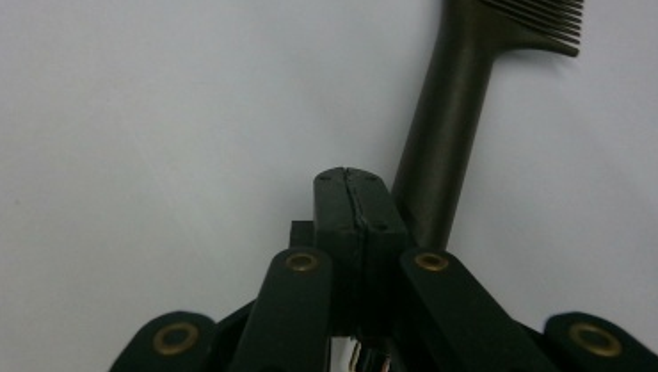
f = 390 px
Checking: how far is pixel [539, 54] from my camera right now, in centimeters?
13.0 centimeters, roughly.
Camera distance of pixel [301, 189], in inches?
Roughly 4.7 inches from the viewpoint.
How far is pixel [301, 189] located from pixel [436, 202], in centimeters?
The distance is about 4.0 centimeters.
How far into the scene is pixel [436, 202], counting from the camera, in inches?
About 4.3 inches.
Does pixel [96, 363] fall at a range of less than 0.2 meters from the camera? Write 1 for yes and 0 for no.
1
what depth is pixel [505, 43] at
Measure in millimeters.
Roughly 119 millimeters.
